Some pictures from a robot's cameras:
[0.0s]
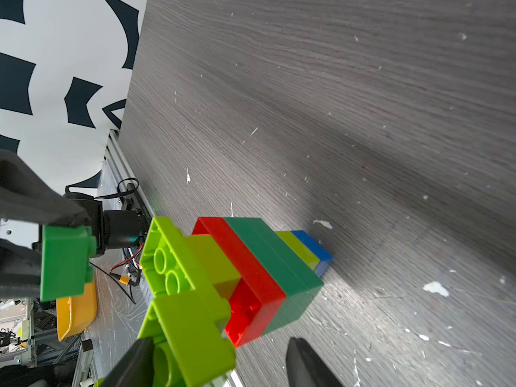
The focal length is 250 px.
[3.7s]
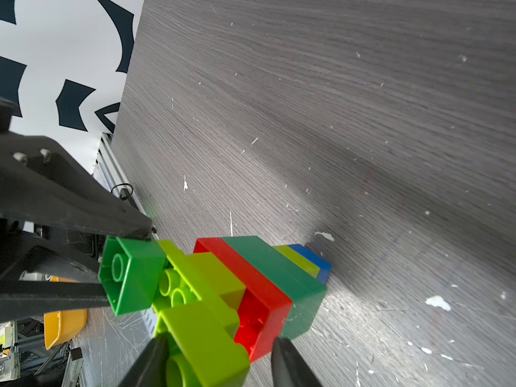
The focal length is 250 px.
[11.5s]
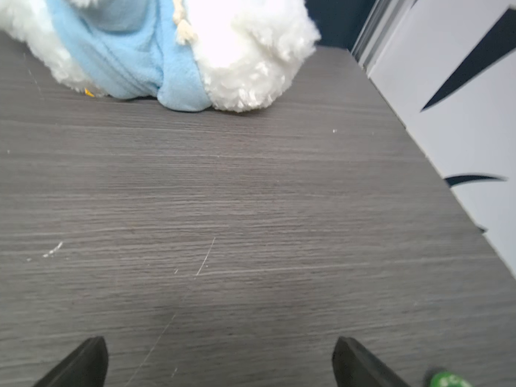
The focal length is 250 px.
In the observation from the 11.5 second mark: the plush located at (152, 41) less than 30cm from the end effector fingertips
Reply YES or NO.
YES.
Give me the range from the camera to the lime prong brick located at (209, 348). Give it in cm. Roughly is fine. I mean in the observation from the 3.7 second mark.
8cm.
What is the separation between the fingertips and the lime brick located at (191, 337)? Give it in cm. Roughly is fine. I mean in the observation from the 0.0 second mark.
2cm.
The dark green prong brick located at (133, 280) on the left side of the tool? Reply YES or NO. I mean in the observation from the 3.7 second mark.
YES.
